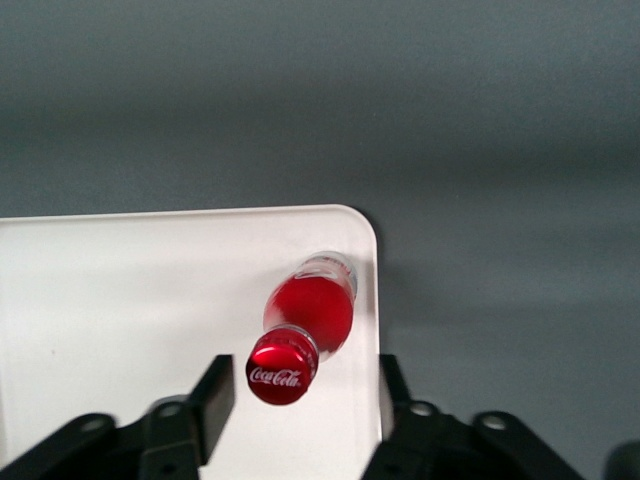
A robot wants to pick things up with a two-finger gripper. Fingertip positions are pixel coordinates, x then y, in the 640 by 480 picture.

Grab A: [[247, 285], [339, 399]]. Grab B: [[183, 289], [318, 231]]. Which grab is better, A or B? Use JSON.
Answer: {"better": "A", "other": "misses"}

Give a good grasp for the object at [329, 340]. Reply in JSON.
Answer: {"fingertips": [[262, 297], [330, 384]]}

